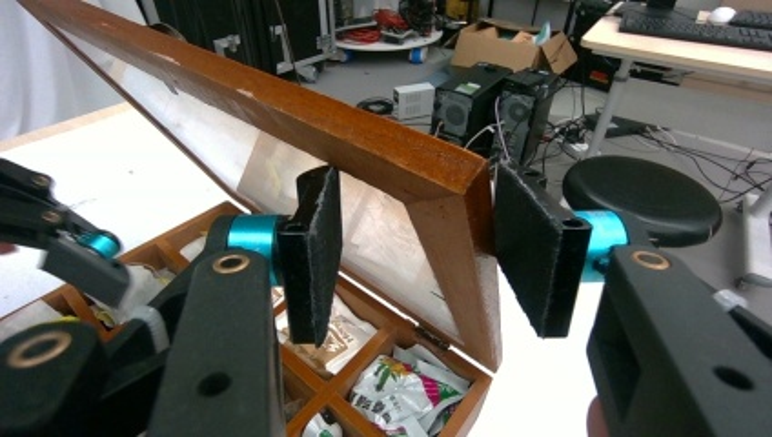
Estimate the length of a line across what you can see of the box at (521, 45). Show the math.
Actual span ~ 66.0 cm
Endpoints: (457, 41), (571, 49)
Apparent span = sqrt((571 - 457)**2 + (49 - 41)**2) = 114 px
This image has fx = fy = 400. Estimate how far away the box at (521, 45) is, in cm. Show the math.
Depth = focal length * actual span / apparent span = 400 * 66.0 / 114 = 231.6 cm
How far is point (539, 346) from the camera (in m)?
0.298
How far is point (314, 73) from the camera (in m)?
2.441
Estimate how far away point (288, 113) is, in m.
0.110
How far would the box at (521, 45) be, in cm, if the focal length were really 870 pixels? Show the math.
Depth = focal length * actual span / apparent span = 870 * 66.0 / 114 = 503.7 cm
